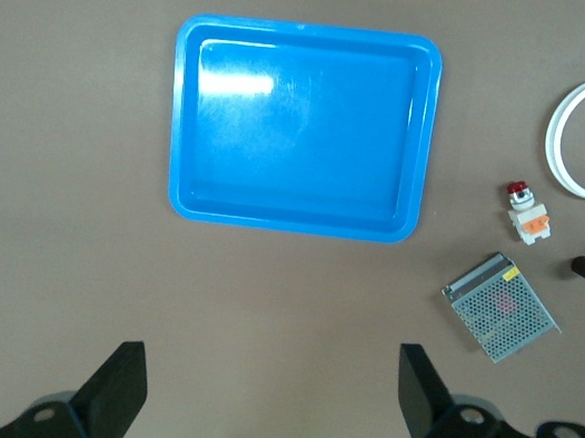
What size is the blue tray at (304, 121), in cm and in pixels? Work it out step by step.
Actual span ~ 32.9 cm
Opposite edges: (174, 112), (429, 142)
Span in the image = sqrt((429 - 174)**2 + (142 - 112)**2) = 257 px
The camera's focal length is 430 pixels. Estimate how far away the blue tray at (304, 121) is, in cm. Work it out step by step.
Depth = focal length * actual span / span in the image = 430 * 32.9 / 257 = 55.0 cm
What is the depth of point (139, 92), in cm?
57.9
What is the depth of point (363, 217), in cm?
59.5
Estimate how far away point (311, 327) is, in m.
0.634
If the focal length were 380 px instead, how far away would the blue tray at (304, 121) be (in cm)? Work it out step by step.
Depth = focal length * actual span / span in the image = 380 * 32.9 / 257 = 48.6 cm
